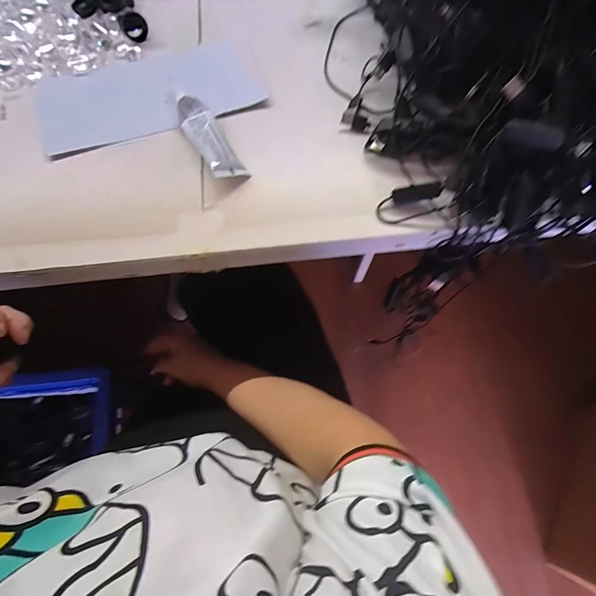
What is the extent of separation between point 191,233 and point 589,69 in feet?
1.214

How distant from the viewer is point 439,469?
3.323 ft

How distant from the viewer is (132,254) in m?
0.310

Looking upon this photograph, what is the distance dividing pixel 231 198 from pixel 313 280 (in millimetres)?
784

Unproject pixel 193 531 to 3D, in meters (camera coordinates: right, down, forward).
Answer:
(-0.057, 0.128, 0.190)

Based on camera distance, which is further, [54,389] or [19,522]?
[54,389]

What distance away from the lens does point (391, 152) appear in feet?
1.143

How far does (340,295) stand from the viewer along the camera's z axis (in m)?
1.128

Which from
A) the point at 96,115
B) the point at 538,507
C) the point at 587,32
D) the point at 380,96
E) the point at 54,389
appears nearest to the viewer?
the point at 587,32

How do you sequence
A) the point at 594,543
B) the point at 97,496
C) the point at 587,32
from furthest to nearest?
1. the point at 594,543
2. the point at 587,32
3. the point at 97,496

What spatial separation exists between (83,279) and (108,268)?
3.5 centimetres

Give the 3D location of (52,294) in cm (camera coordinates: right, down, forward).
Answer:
(-35.2, -0.5, 49.8)

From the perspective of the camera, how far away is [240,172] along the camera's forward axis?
33.9 cm

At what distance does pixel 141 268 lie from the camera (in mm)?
327

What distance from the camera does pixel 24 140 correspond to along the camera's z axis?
382 mm

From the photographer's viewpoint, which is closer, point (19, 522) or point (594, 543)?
point (19, 522)

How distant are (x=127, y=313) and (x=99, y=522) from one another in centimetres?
40.4

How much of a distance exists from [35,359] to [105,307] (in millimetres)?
155

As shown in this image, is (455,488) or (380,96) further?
(455,488)

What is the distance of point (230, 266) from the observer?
1.118 ft

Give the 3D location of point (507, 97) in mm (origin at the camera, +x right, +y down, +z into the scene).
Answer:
(178, -171, 294)

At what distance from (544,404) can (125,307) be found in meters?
1.220

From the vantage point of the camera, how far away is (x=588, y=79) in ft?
0.960
